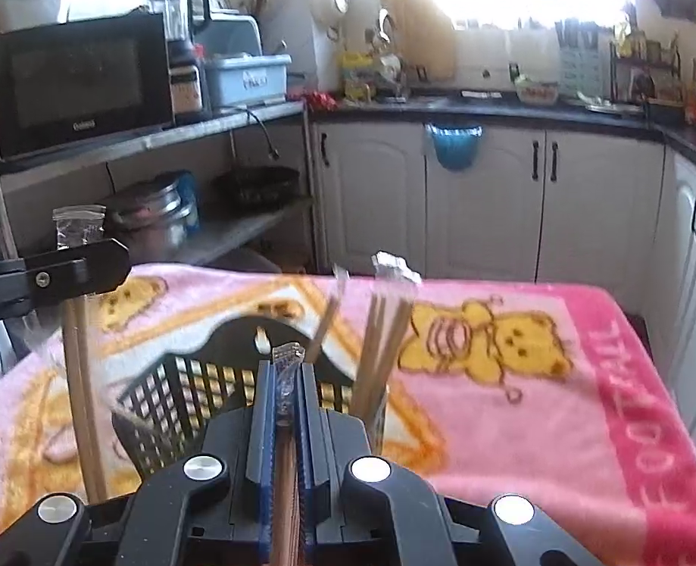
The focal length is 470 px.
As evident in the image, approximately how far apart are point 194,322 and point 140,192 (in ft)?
2.126

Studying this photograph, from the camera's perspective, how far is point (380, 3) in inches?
72.09

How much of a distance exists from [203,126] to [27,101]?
0.509m

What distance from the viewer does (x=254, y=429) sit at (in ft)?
0.305

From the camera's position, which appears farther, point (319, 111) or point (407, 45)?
point (407, 45)

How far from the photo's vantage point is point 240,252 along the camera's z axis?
59.05 inches

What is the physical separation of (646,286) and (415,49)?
134.0 cm

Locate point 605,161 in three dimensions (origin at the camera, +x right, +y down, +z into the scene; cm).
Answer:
(82.6, -36.5, 127.3)

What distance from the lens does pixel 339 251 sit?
6.047 feet

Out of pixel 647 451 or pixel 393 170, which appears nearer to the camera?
pixel 647 451

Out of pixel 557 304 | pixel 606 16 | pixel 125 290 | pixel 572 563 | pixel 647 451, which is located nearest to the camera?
pixel 572 563

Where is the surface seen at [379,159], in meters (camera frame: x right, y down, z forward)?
(0.115, -0.433, 1.603)

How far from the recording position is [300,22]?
1.735m

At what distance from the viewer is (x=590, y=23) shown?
4.986 feet

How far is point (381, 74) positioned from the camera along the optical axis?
176.1cm

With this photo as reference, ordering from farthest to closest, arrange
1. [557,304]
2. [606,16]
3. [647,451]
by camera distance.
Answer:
1. [606,16]
2. [557,304]
3. [647,451]

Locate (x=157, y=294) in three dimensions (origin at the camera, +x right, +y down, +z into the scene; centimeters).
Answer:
(-30.2, 2.0, 69.7)

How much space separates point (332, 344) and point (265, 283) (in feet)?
0.689

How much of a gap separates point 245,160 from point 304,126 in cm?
34.3

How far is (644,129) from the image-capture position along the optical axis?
1177mm

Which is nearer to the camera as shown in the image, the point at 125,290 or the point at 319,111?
the point at 125,290

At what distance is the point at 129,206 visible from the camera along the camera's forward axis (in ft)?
3.361

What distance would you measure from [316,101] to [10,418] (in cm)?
143.8
